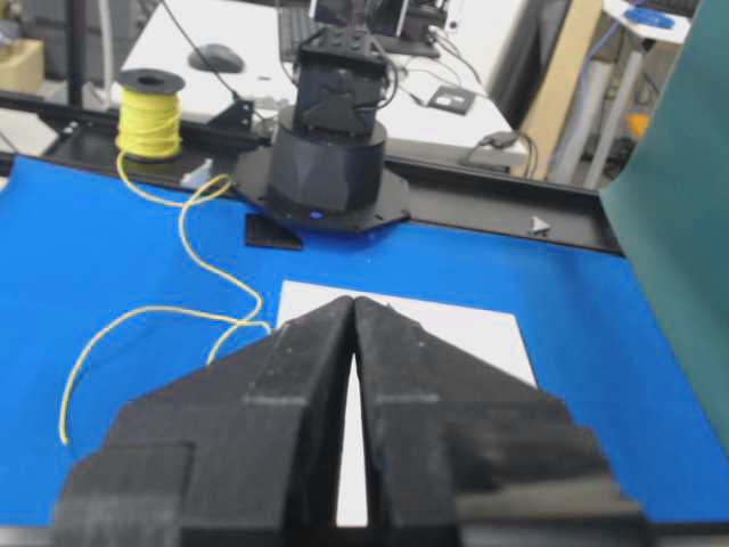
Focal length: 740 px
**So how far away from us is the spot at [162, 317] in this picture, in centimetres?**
Depth: 57.5 cm.

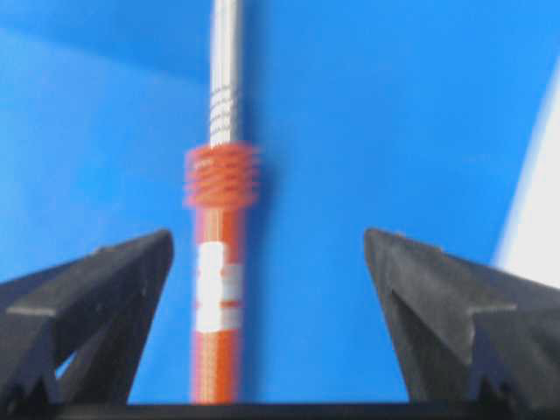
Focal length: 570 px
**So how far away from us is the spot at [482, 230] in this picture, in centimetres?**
Depth: 21.6 cm.

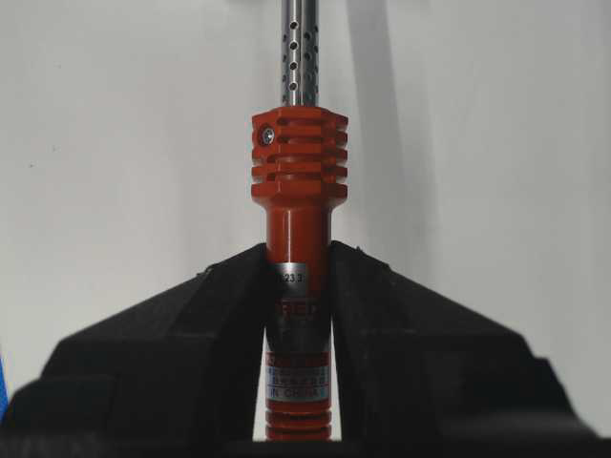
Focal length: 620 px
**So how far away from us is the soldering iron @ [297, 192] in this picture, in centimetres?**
Depth: 14.6 cm.

